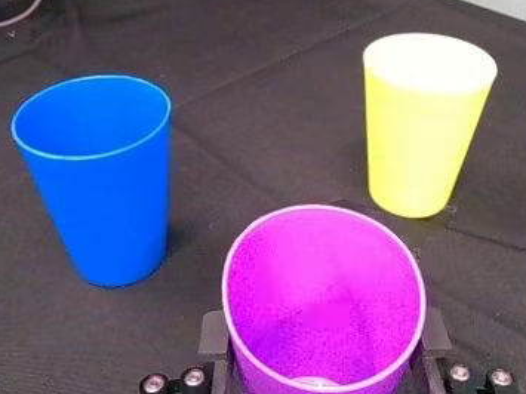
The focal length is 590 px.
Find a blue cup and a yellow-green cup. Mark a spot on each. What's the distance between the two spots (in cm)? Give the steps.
Blue cup: pixel (95, 175), depth ≈ 22.0 cm
Yellow-green cup: pixel (424, 123), depth ≈ 26.8 cm
Gap across the image ≈ 13.7 cm
Depth gap = 26.8 - 22.0 = 4.8 cm
Distance = √(gap across the image² + depth gap²) = √(13.7² + 4.8²) = 14.5 cm
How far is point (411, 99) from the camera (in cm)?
26.2
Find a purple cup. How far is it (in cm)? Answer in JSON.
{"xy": [323, 299], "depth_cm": 19.2}
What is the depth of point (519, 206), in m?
0.323
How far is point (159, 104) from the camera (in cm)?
25.7
